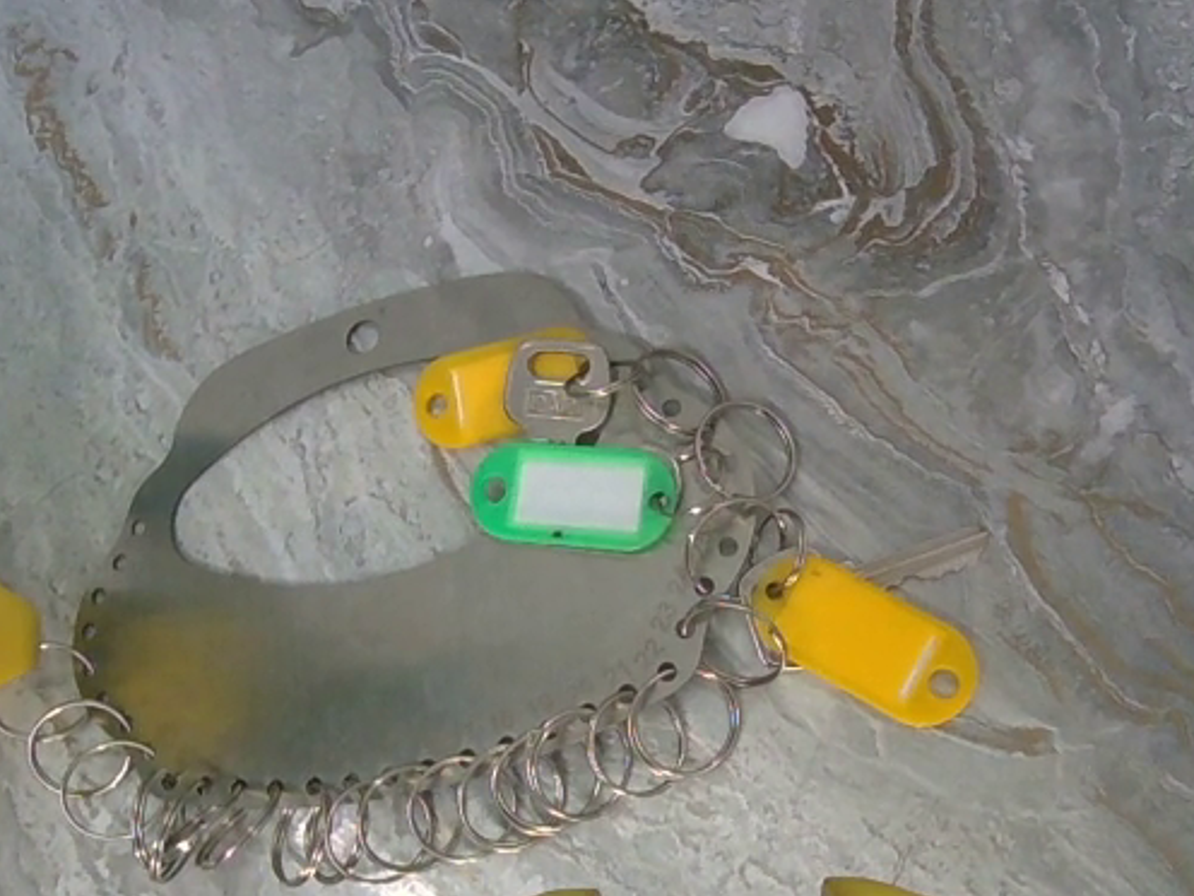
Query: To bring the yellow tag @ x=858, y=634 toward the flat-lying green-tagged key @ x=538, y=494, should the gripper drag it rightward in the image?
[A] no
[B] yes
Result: [A] no
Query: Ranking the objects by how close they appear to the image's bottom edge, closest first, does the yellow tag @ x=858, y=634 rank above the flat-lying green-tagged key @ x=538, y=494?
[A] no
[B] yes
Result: [B] yes
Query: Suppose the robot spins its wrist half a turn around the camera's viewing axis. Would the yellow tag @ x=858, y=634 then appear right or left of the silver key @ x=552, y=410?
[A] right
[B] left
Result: [B] left
